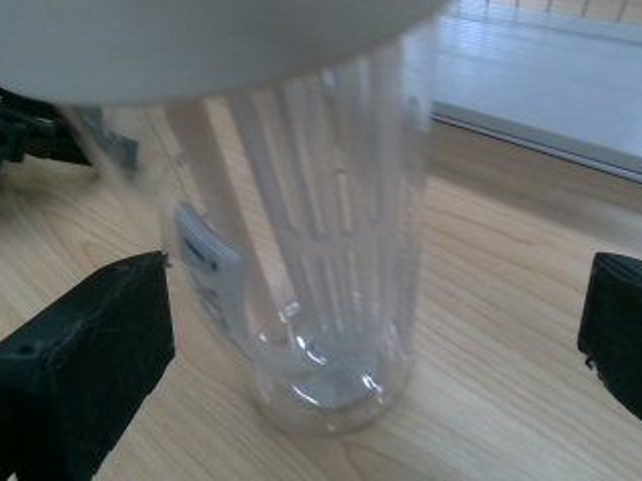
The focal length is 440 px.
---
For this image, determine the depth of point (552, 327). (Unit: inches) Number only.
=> 7.1
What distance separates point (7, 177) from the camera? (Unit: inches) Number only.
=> 12.8
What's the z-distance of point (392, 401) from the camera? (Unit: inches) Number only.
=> 6.7
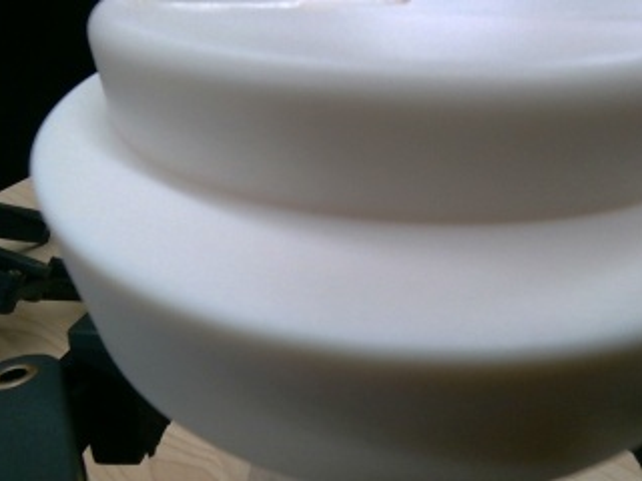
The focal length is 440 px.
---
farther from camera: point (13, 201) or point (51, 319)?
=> point (13, 201)
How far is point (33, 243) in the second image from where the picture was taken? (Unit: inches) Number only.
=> 12.4
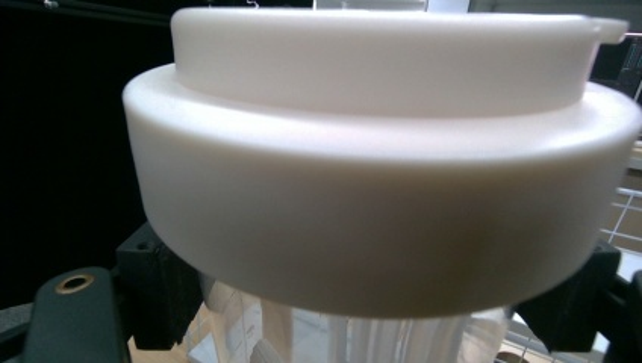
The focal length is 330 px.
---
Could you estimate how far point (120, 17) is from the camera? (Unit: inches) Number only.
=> 39.8
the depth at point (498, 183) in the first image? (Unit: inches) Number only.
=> 9.5
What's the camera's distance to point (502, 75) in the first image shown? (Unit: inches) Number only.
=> 12.0
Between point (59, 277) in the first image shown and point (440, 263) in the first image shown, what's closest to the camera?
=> point (440, 263) in the first image shown
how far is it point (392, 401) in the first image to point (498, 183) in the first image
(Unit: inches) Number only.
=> 5.5
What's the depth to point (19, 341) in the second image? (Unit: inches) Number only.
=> 10.6
